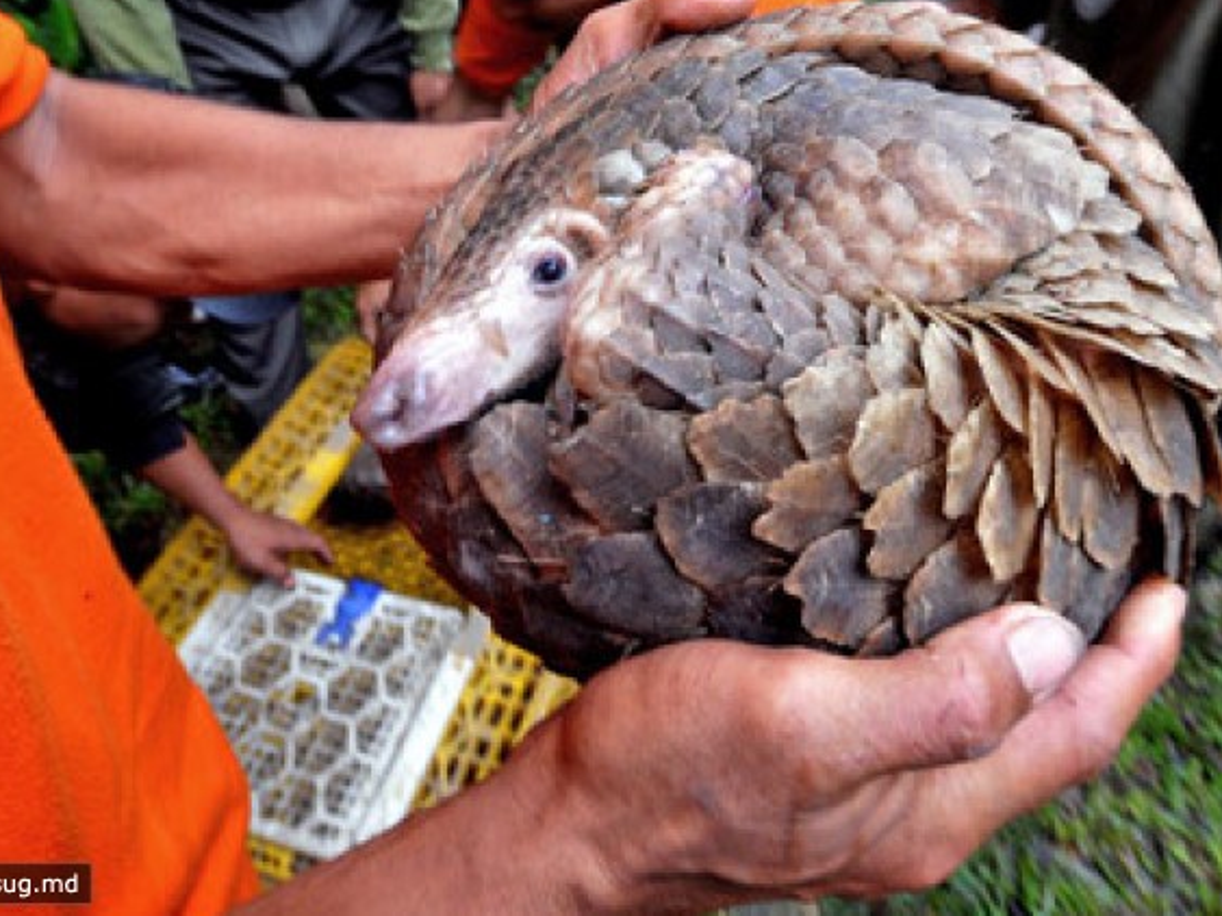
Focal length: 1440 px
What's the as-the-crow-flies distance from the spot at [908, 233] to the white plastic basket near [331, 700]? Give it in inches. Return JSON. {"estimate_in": 28.9}
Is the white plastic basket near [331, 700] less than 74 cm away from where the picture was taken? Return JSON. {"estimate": false}
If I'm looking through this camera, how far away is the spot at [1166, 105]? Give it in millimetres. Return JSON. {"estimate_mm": 1091}
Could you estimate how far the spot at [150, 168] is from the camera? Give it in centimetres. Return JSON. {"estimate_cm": 95.3}
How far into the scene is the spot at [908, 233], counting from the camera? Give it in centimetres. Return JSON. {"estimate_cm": 76.3}
